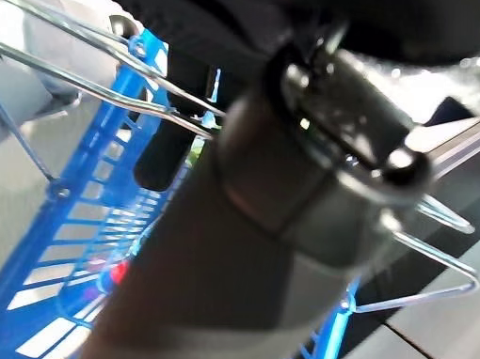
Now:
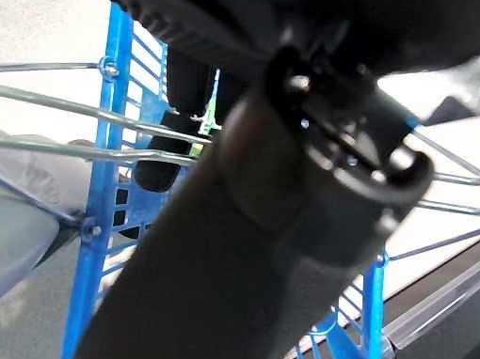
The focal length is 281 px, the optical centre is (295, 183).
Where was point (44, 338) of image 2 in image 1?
[7, 220]
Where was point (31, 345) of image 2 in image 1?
out of view
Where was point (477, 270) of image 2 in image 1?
[448, 157]
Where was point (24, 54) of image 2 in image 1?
out of view
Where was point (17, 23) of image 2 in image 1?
out of view
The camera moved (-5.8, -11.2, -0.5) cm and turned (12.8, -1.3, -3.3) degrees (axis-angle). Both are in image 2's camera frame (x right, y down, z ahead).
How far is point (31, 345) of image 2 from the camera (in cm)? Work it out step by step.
Same point in image 1: out of view, so can't triangulate
Depth ≈ 42.0 cm
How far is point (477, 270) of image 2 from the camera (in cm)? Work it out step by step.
Same point in image 1: (448, 157)
Lens distortion: small
With the camera's turn undone = (448, 157) rotated by (-12.8, 1.3, 3.3) degrees = (457, 229)
Parallax in y = 229 - 270 = -41 px
Pixels from centre = 229 - 183 = 46 px
Depth = (focal length * move down - pixels from centre * move ahead) / parallax = (281 * (-11.2) - 46 * (-0.5)) / (-41) = (-3147.2 - (-23)) / (-41) = -3124.2 / (-41) = 76.2 cm
